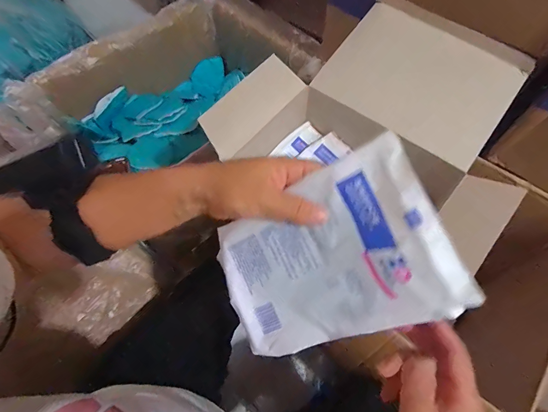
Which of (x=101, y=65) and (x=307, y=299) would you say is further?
(x=101, y=65)

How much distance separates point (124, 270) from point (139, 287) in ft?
0.15

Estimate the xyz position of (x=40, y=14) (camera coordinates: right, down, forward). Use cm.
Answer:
(-86.9, -71.3, 118.5)

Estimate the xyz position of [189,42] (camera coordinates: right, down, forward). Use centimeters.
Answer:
(-25.4, -48.9, 95.4)

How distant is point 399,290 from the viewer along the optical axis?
0.747ft

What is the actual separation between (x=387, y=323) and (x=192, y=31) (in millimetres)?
971

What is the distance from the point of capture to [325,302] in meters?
0.26

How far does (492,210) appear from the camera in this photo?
378 mm

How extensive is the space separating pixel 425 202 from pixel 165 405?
37.6 cm

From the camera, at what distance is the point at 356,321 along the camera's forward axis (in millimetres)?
251

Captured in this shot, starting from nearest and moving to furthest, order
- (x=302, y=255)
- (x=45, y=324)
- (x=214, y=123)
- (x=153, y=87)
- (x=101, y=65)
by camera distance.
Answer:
(x=302, y=255)
(x=214, y=123)
(x=45, y=324)
(x=101, y=65)
(x=153, y=87)

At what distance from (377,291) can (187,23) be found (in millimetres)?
948

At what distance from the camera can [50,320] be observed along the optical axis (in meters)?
0.53

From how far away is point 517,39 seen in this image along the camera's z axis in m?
0.48

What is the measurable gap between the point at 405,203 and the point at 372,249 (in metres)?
0.04

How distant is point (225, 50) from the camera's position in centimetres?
101.7

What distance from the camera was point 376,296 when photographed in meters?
0.24

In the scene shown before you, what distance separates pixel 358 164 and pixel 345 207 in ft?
0.11

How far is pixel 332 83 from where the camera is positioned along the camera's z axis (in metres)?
0.52

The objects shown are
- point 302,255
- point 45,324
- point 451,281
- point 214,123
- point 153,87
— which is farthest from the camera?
point 153,87

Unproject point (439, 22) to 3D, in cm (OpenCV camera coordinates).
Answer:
(24.6, -27.2, 47.3)

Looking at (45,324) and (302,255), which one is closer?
(302,255)
